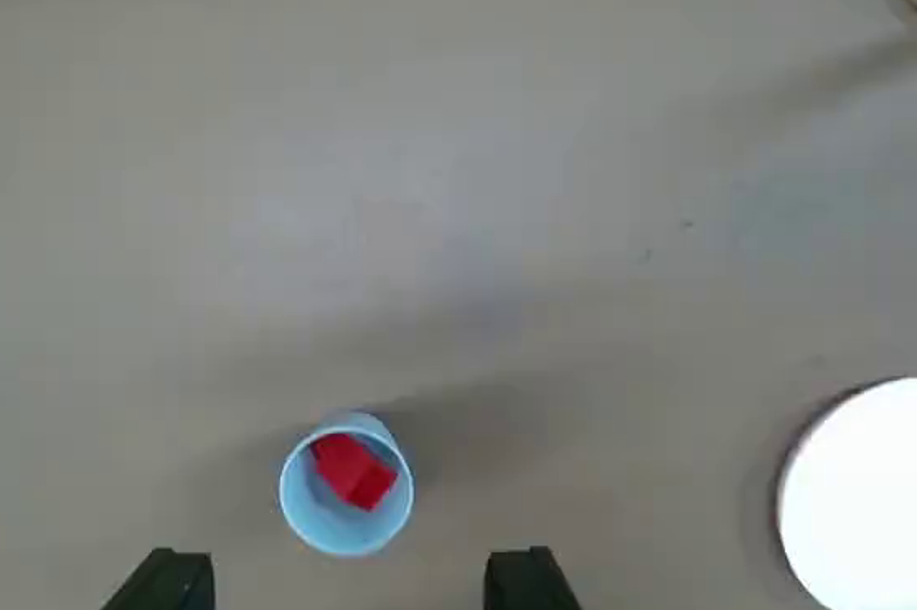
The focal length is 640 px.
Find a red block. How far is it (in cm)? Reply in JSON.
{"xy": [358, 477], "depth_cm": 38.9}
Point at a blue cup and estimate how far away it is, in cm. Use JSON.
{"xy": [332, 526], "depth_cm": 39.3}
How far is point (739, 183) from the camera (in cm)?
42.4
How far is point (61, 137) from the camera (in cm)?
40.8
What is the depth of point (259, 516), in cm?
45.2
